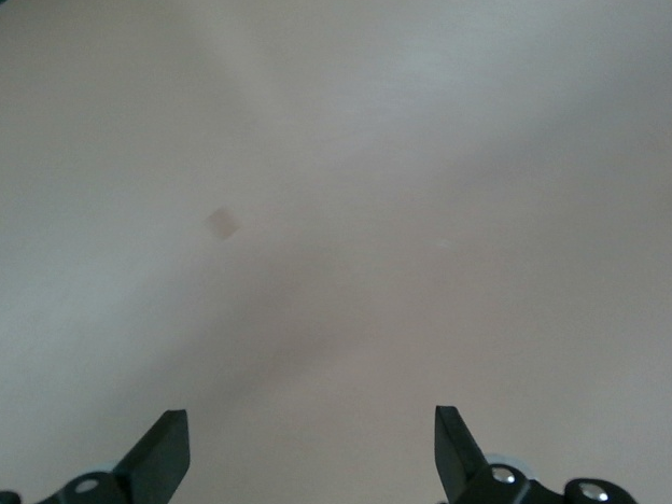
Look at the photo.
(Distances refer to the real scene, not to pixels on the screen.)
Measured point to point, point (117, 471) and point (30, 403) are 472 millimeters apart.
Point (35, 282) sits 448 millimeters from the camera.
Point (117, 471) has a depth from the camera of 115 millimeters.
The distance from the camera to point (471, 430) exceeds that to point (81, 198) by 79 millimeters.
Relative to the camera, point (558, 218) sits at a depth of 469 millimeters.
